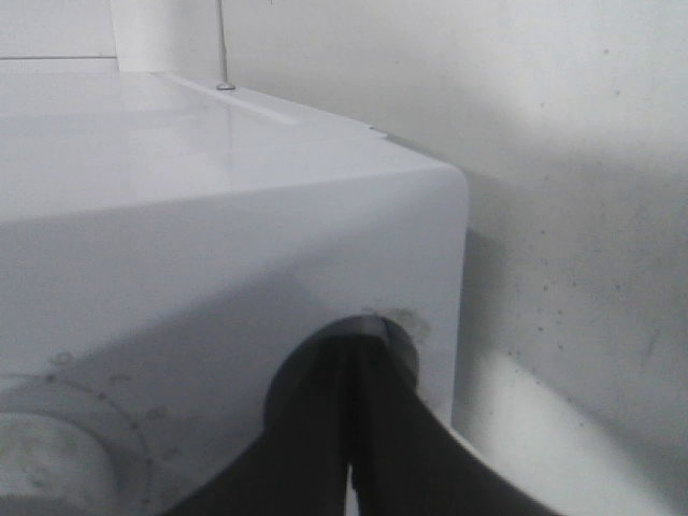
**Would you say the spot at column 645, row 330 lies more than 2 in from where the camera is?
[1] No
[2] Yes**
2

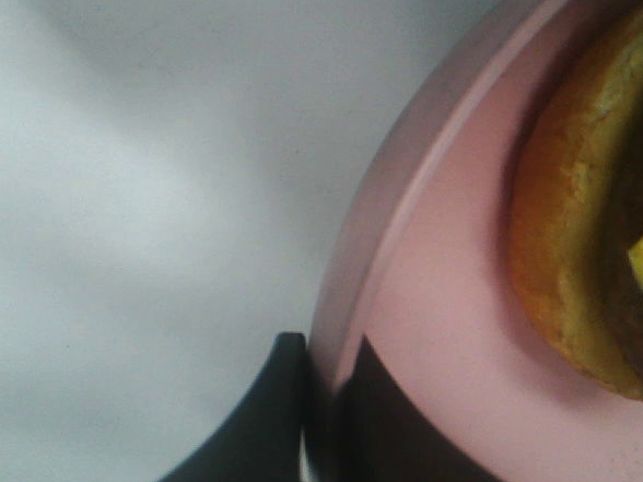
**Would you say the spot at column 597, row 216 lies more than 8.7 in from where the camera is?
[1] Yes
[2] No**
2

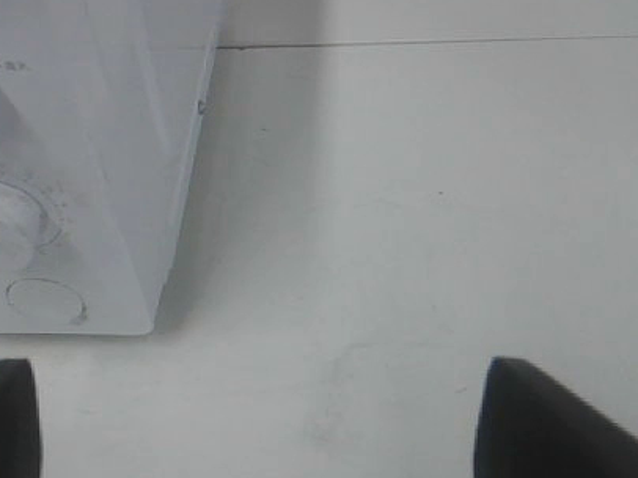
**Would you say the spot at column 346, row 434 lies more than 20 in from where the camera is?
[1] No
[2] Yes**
1

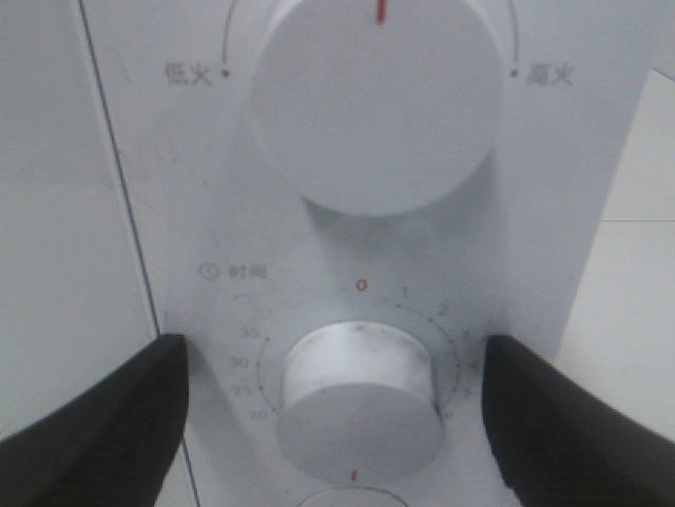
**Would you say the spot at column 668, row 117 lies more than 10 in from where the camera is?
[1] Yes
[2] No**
1

